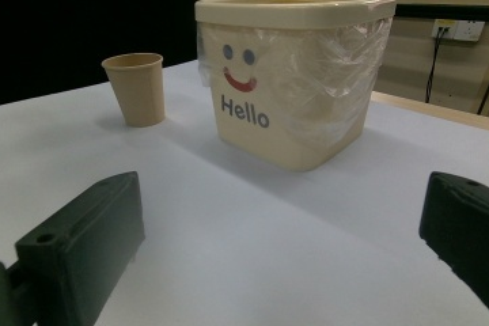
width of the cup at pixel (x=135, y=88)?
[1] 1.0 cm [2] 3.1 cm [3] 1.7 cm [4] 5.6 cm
[4]
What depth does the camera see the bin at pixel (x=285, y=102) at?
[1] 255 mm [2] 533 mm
[1]
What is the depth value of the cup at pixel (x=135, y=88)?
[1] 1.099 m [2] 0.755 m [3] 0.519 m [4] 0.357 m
[4]
